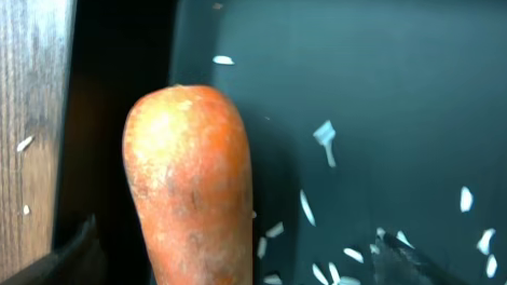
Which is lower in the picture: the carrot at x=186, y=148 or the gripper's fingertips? the gripper's fingertips
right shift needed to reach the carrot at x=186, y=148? no
